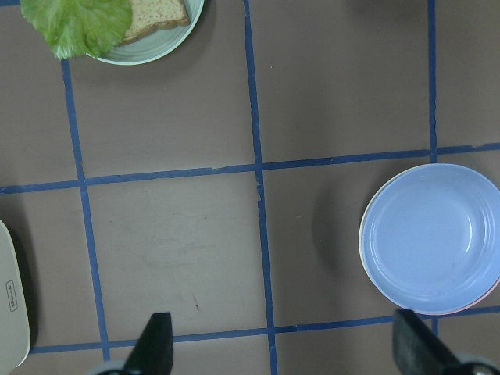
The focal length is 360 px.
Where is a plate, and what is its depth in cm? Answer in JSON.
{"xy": [430, 230], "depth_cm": 51.2}
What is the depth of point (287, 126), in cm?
49.5
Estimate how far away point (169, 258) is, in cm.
51.3
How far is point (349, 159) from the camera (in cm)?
50.2
